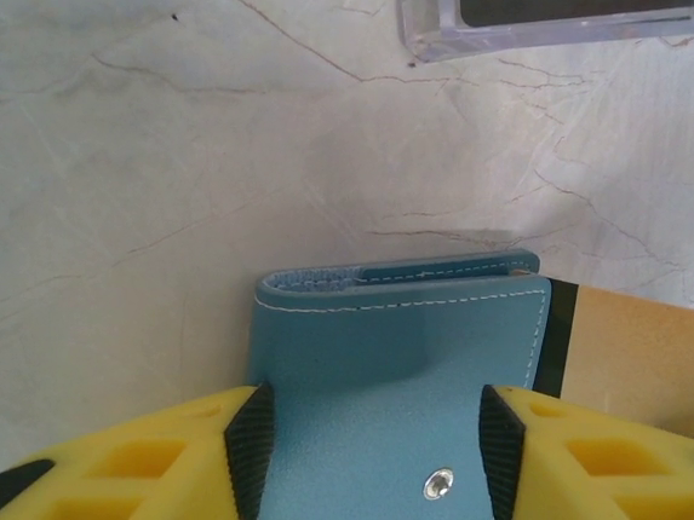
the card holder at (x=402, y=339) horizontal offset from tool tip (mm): right 6
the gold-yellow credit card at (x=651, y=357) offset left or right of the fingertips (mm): right 64
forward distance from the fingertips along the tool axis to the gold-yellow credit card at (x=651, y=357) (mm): 17
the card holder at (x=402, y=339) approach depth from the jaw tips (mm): 10
